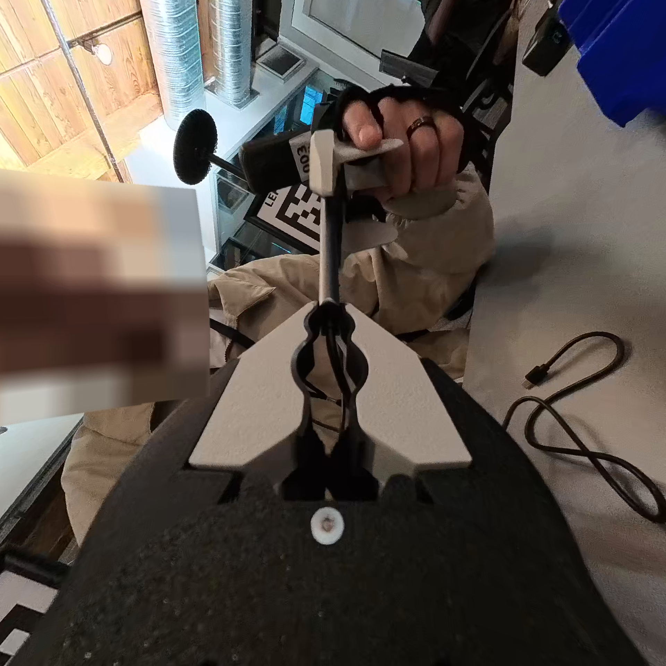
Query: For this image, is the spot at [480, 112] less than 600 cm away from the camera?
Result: yes
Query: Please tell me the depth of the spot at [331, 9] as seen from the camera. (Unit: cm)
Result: Roughly 394.1 cm.
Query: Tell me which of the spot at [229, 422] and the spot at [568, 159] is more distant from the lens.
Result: The spot at [568, 159] is farther.
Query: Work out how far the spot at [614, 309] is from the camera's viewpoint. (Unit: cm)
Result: Roughly 21.3 cm.
